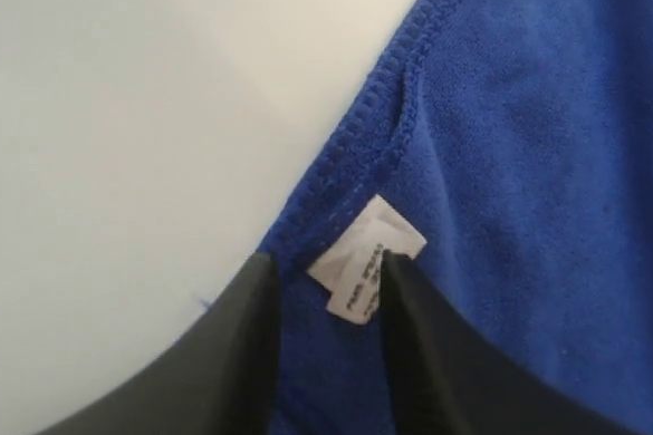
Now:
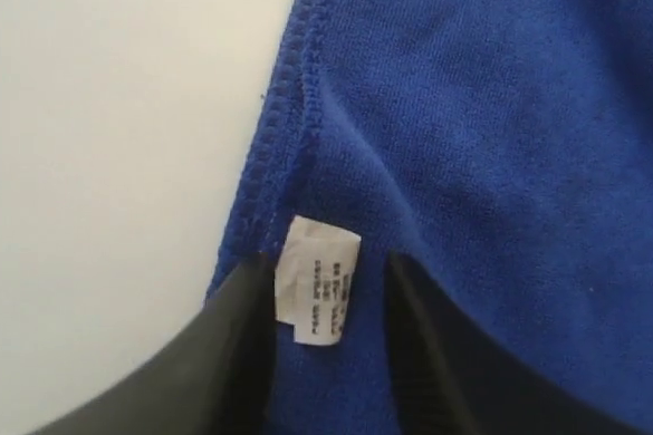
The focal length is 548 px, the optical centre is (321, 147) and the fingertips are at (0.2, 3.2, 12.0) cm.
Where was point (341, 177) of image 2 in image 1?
[410, 175]
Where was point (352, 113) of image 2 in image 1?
[433, 122]
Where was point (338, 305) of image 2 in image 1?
[378, 292]
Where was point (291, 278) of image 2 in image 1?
[350, 250]
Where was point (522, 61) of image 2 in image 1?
[569, 137]
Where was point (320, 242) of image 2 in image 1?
[389, 229]
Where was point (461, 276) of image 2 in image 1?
[473, 301]
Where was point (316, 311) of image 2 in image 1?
[358, 289]
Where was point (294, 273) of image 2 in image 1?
[354, 247]
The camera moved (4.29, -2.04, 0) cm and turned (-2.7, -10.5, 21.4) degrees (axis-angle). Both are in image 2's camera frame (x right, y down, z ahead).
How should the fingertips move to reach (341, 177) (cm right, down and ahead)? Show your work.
Same point in image 1: (410, 175)
Lens distortion: small
With the camera's turn undone = (410, 175) rotated by (2.7, 10.5, -21.4) degrees = (515, 95)
Parallax in x = 515 − 341 = 174 px
Pixels from centre = 515 − 321 = 194 px
Depth = (focal length × move right − pixels from centre × move ahead) ÷ parallax = (548 × 4.29 − 194 × 0) ÷ 174 = (2350.92 − 0) ÷ 174 = 2350.92 ÷ 174 = 13.5 cm
Right of the camera = (x − centre x) × depth ÷ focal length = (341 − 321) × 13.5 ÷ 548 = 0.5 cm
Down from the camera = (y − centre y) × depth ÷ focal length = (177 − 147) × 13.5 ÷ 548 = 0.7 cm
Offset = (right, down, depth) − fingertips = (0.5, 0.7, 13.5) − (0.2, 3.2, 12.0) = (0.3, -2.5, 1.5) cm
Between the fingers? no
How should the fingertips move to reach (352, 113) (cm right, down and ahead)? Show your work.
Same point in image 1: (433, 122)
Lens distortion: small
With the camera's turn undone = (433, 122) rotated by (2.7, 10.5, -21.4) degrees = (518, 34)
Parallax in x = 518 − 352 = 166 px
Pixels from centre = 518 − 321 = 197 px
Depth = (focal length × move right − pixels from centre × move ahead) ÷ parallax = (548 × 4.29 − 197 × 0) ÷ 166 = (2350.92 − 0) ÷ 166 = 2350.92 ÷ 166 = 14.2 cm
Right of the camera = (x − centre x) × depth ÷ focal length = (352 − 321) × 14.2 ÷ 548 = 0.8 cm
Down from the camera = (y − centre y) × depth ÷ focal length = (113 − 147) × 14.2 ÷ 548 = -0.9 cm
Offset = (right, down, depth) − fingertips = (0.8, -0.9, 14.2) − (0.2, 3.2, 12.0) = (0.6, -4.1, 2.2) cm
Between the fingers? no
